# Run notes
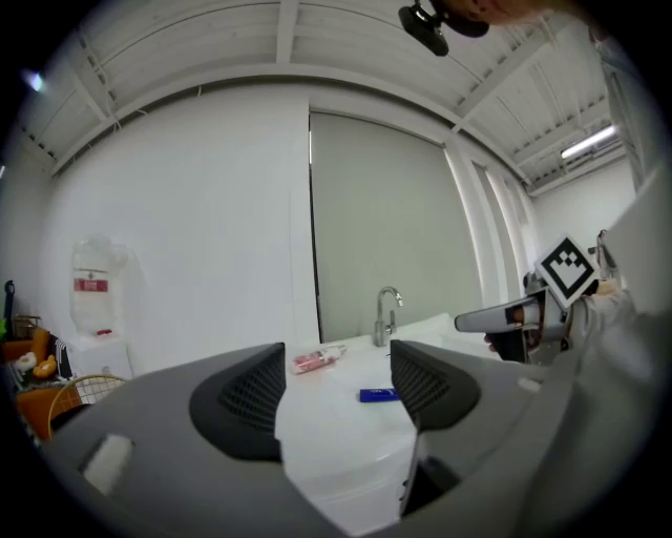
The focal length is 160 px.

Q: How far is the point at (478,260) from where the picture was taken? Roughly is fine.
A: Along the camera's viewing axis, the point at (478,260) is 1.19 m out.
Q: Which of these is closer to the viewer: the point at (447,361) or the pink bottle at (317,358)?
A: The point at (447,361) and the pink bottle at (317,358) differ in depth, and the closer of them is the point at (447,361).
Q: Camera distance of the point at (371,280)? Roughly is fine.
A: Relative to the camera, the point at (371,280) sits at a depth of 0.88 m.
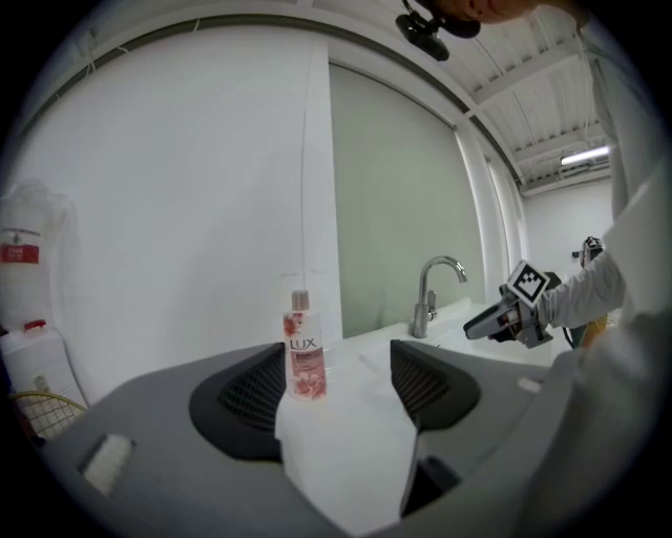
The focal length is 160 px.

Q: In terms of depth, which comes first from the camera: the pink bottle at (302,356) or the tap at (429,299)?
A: Of the pink bottle at (302,356) and the tap at (429,299), the camera is closer to the pink bottle.
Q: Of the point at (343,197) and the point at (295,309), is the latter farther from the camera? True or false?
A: false
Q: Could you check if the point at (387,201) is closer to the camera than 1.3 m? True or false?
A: true
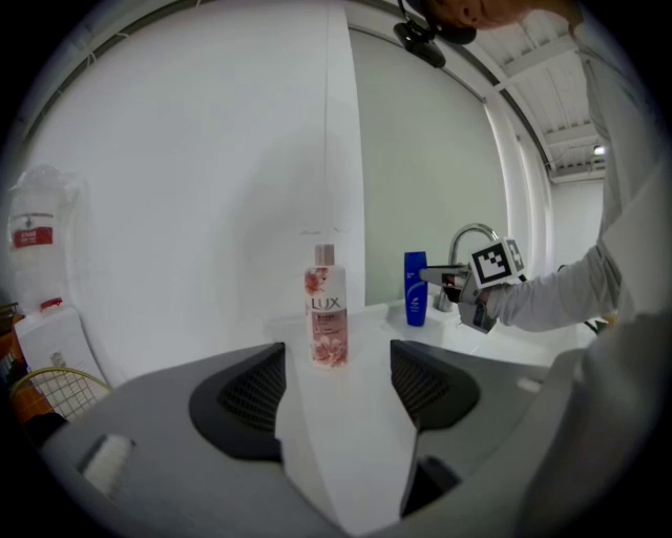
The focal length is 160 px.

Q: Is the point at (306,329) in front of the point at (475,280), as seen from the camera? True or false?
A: false
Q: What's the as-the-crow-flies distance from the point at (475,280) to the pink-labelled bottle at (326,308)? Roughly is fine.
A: Measured point to point, the point at (475,280) and the pink-labelled bottle at (326,308) are 0.25 m apart.
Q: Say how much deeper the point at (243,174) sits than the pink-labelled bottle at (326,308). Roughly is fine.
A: The point at (243,174) is farther from the camera than the pink-labelled bottle at (326,308) by 0.05 m.
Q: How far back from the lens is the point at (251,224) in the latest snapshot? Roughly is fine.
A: The depth of the point at (251,224) in the latest snapshot is 0.31 m.
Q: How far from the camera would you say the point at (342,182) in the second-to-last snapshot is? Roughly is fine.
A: The distance from the camera to the point at (342,182) in the second-to-last snapshot is 0.61 m.
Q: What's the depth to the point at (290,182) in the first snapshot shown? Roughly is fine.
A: From the lens, the point at (290,182) in the first snapshot shown is about 0.69 m away.
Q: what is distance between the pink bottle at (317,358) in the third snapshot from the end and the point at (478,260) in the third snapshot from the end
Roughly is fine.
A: The Euclidean distance from the pink bottle at (317,358) in the third snapshot from the end to the point at (478,260) in the third snapshot from the end measures 1.58 m.
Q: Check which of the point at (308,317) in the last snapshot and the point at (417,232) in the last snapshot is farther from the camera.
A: Of the point at (308,317) in the last snapshot and the point at (417,232) in the last snapshot, the one farther from the camera is the point at (417,232) in the last snapshot.
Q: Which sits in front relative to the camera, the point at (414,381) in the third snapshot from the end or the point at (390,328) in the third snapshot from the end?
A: Of the point at (390,328) in the third snapshot from the end and the point at (414,381) in the third snapshot from the end, the one nearer the lens is the point at (414,381) in the third snapshot from the end.
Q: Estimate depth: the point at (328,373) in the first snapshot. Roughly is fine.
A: Measured from the camera, the point at (328,373) in the first snapshot is 0.49 m away.
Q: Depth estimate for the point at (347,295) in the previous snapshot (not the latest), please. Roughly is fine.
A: Along the camera's viewing axis, the point at (347,295) in the previous snapshot (not the latest) is 0.59 m out.
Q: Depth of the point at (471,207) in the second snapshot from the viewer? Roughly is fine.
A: The z-distance from the camera to the point at (471,207) in the second snapshot is 1.08 m.
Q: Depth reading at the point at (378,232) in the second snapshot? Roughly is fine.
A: Seen from the camera, the point at (378,232) in the second snapshot lies at a depth of 0.66 m.
